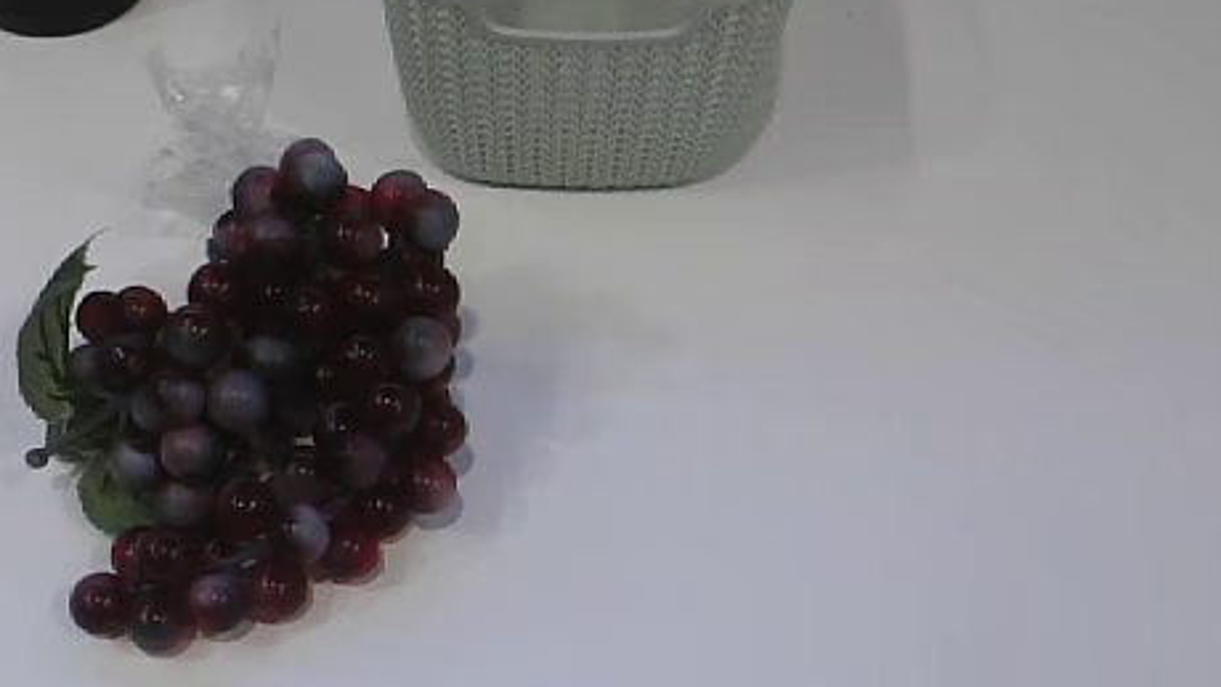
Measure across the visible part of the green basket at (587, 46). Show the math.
Physical size ~ 13.6 cm
Edge pixels: (394, 45), (779, 45)
Apparent size = 779 - 394 = 385 px
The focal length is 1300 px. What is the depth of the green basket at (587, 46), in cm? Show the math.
Depth = focal length * physical size / apparent size = 1300 * 13.6 / 385 = 45.9 cm
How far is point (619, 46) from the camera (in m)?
0.444
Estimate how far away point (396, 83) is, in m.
0.558
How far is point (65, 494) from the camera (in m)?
0.426
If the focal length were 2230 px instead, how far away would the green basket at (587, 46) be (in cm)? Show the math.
Depth = focal length * physical size / apparent size = 2230 * 13.6 / 385 = 78.8 cm
